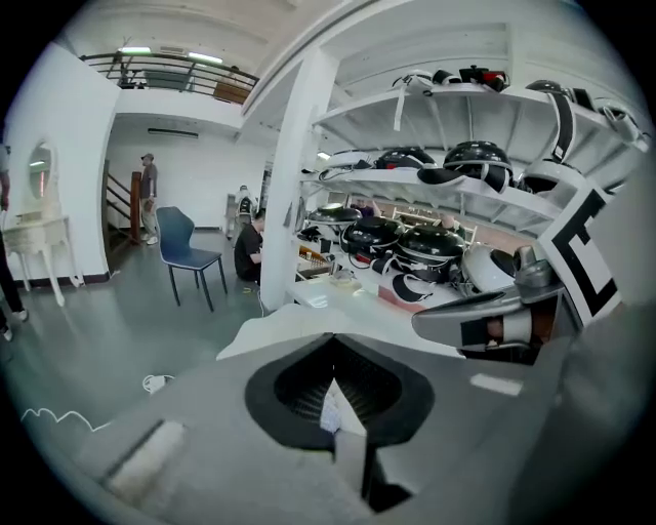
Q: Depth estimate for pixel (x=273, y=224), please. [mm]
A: 1122 mm
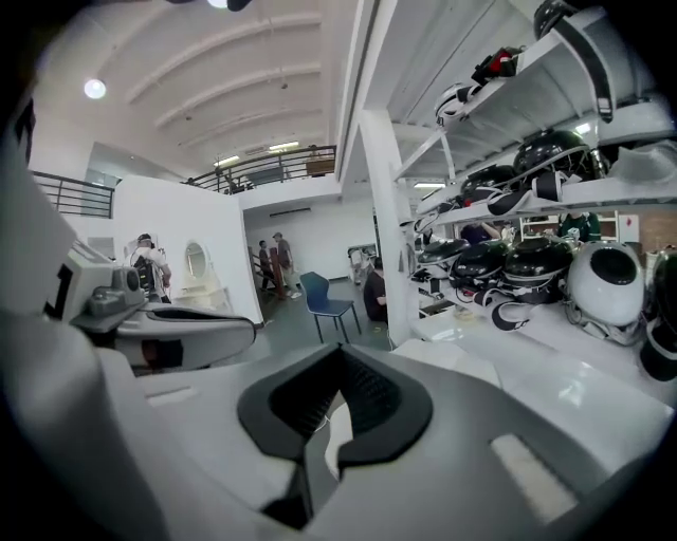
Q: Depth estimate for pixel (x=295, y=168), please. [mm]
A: 3597 mm
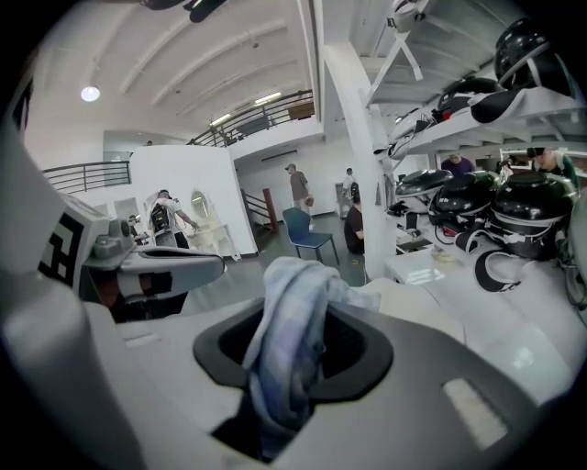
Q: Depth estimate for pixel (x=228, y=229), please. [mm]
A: 2402 mm
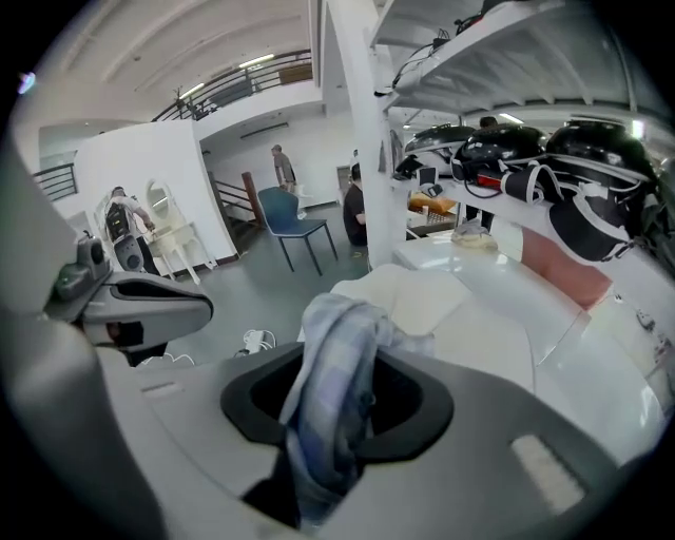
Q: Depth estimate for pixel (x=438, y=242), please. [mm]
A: 926 mm
